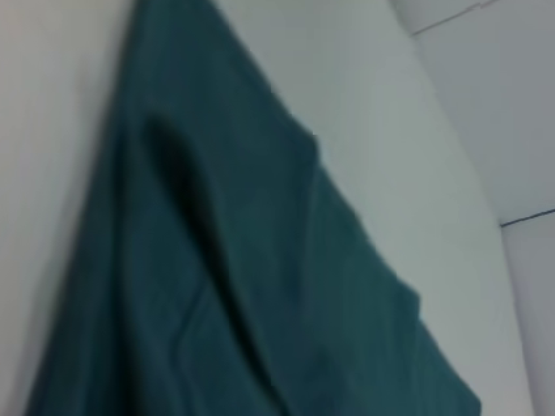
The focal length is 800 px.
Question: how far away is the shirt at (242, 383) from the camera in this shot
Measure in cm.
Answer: Approximately 35.6 centimeters

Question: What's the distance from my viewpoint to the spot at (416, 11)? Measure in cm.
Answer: Approximately 101.2 centimeters

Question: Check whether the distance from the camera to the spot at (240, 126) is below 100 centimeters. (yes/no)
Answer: Yes

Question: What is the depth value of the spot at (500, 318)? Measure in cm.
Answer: Approximately 105.1 centimeters

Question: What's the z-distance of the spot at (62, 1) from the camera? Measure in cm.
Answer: Approximately 32.6 centimeters

